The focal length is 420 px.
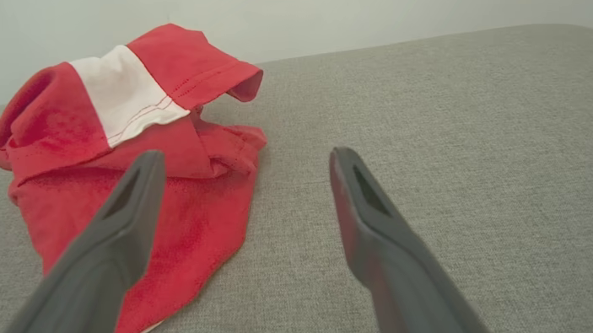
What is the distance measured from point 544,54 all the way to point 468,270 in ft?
0.943

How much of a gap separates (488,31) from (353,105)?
0.789ft

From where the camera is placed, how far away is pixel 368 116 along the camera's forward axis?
323mm

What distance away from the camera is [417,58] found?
1.372 ft

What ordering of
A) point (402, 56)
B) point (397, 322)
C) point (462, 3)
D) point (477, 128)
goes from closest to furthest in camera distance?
1. point (397, 322)
2. point (477, 128)
3. point (402, 56)
4. point (462, 3)

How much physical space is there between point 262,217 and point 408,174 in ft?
0.313

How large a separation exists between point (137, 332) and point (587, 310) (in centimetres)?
20.2

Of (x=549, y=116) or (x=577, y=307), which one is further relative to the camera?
(x=549, y=116)

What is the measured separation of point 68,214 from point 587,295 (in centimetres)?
24.2

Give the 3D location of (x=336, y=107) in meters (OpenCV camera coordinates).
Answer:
(0.033, -0.049, 0.343)

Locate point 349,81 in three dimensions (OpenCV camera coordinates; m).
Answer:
(0.050, -0.080, 0.386)

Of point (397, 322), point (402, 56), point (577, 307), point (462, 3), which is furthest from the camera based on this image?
point (462, 3)

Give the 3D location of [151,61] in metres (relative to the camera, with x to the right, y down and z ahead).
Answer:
(-0.084, -0.061, 0.230)

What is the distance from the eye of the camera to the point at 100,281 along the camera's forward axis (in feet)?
0.239

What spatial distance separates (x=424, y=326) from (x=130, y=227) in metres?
0.059

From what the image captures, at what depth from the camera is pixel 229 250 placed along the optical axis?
223 mm

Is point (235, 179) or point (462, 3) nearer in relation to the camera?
point (235, 179)

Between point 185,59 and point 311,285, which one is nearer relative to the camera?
point 311,285

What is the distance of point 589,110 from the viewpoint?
30.3cm

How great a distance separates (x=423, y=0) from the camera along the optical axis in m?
0.600

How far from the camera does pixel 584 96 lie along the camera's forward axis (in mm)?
320

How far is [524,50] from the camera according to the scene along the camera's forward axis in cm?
40.8

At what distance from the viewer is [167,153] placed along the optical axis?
21.3 cm
